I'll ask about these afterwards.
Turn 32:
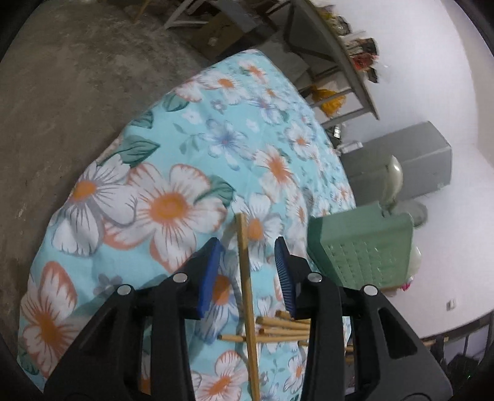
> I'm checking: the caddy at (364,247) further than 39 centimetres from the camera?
no
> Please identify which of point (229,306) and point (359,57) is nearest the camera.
point (229,306)
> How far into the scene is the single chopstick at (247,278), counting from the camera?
11.5 centimetres
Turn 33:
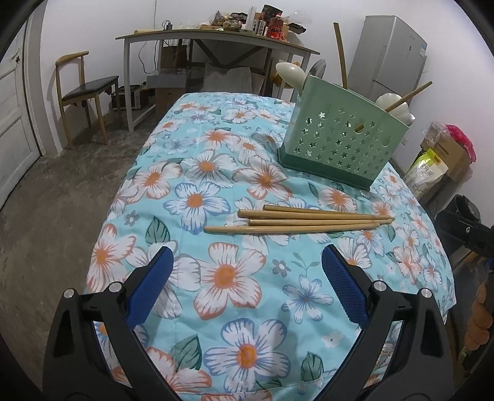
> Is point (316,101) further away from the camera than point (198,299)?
yes
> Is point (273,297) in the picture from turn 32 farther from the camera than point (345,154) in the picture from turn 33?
no
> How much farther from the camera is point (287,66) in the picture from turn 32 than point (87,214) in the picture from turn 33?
48.6 centimetres
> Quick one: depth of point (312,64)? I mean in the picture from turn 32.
139.8 centimetres
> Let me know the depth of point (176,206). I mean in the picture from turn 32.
10.3 centimetres
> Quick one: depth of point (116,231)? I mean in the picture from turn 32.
7.9 centimetres
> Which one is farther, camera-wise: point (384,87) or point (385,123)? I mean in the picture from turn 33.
point (384,87)
